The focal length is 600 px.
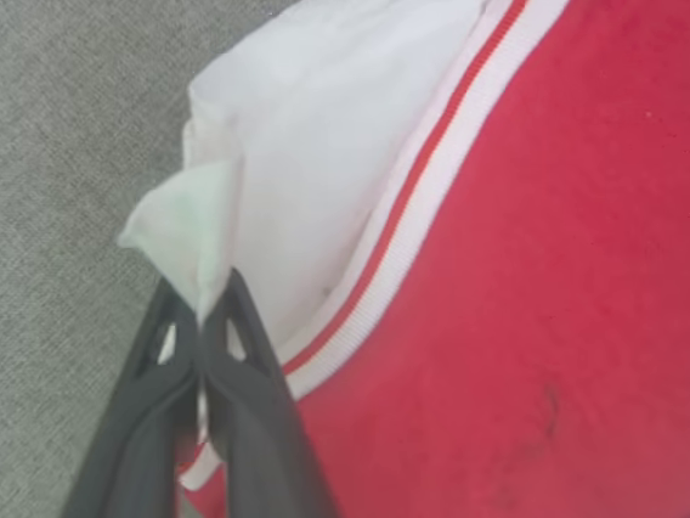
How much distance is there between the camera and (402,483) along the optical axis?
0.173m

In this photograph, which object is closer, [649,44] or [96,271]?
[96,271]

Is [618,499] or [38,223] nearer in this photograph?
[38,223]

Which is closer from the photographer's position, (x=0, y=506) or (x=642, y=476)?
(x=0, y=506)

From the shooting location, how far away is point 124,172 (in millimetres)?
161

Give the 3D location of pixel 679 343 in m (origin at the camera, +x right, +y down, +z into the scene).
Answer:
(0.095, 0.024, 0.190)

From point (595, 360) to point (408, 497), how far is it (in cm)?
6.6

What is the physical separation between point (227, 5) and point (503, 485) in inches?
6.24

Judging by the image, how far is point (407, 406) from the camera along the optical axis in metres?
0.174

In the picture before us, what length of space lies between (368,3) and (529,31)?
48 millimetres

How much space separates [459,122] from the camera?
0.568ft

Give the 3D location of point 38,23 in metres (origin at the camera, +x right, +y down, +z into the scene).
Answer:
(-0.089, -0.070, 0.159)

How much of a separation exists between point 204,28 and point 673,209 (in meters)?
0.146

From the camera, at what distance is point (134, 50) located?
0.163 m

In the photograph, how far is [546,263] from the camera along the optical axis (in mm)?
183

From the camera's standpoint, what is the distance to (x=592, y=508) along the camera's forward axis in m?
0.185

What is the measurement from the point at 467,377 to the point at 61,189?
12.7 centimetres

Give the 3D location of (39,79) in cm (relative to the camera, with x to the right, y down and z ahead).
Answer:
(-8.8, -5.2, 15.8)

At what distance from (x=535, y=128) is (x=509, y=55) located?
0.073ft

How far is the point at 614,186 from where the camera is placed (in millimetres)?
187

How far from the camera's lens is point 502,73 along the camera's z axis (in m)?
0.178
